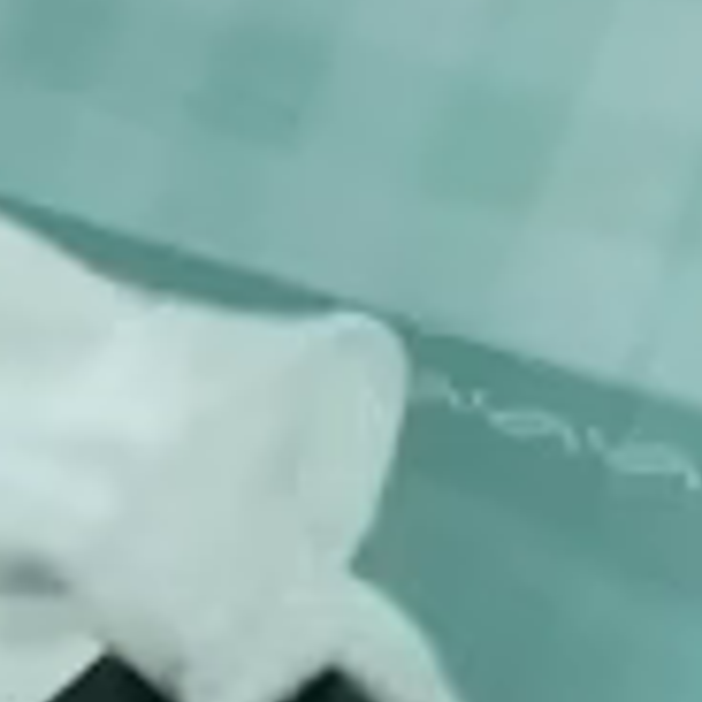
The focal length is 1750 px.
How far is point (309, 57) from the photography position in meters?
0.52

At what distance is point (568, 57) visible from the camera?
0.50 metres

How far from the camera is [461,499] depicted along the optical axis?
0.48 metres

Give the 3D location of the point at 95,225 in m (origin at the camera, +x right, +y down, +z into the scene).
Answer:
(-0.079, -0.039, 0.534)

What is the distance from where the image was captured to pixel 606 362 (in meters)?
0.48

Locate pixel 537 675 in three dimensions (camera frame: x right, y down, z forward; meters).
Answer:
(0.049, 0.085, 0.470)

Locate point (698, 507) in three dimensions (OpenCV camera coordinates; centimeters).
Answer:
(9.0, 4.1, 46.6)

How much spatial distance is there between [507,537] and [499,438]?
27 mm

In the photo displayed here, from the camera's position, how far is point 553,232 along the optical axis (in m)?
0.49

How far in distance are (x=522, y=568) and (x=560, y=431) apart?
0.126 feet

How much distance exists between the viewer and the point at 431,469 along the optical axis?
0.49 metres

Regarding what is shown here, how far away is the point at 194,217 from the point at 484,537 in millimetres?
131

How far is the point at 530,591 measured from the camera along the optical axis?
474 mm

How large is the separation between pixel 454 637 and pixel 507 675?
0.057 feet

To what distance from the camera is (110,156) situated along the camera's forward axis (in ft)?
1.76

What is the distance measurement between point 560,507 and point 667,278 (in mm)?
69

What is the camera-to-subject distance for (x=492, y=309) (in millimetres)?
494

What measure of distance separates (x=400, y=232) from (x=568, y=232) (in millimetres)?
48
